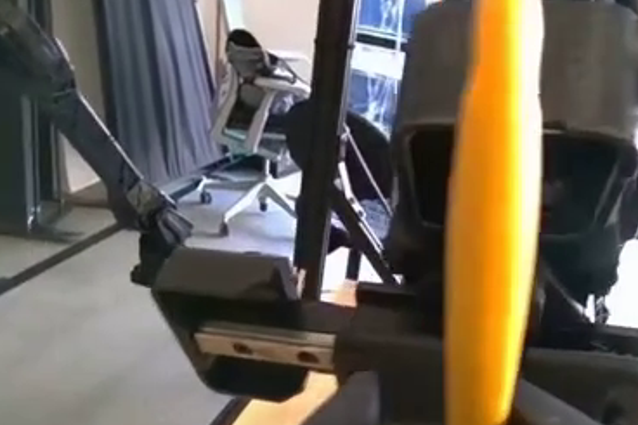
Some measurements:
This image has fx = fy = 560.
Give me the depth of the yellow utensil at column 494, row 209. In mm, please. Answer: Around 73 mm.
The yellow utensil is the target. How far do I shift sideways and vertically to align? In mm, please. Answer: 4 mm right, 41 mm up.
